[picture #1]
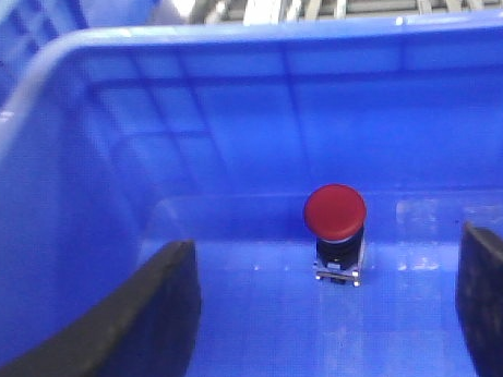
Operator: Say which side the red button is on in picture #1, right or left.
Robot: right
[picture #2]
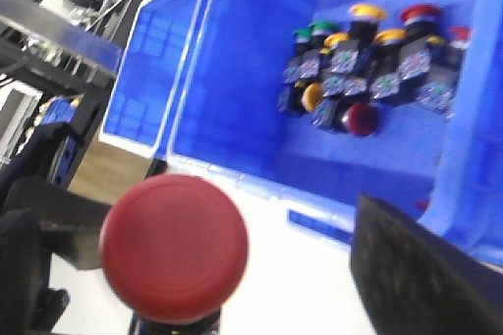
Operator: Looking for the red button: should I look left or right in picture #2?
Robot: left
